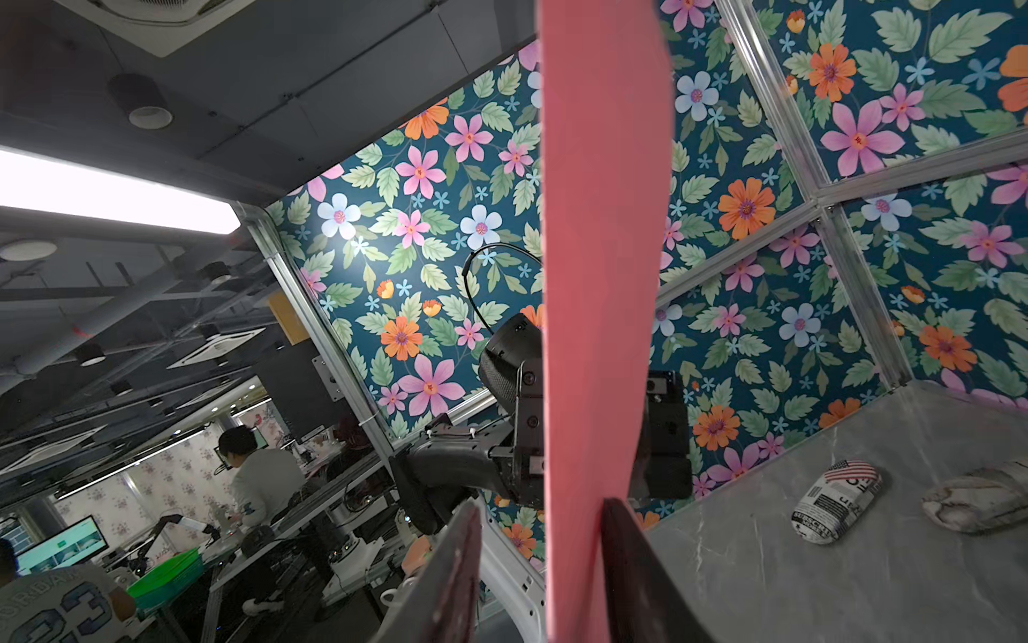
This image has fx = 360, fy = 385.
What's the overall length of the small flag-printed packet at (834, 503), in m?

0.167 m

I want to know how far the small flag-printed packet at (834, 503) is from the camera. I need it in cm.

55.7 cm

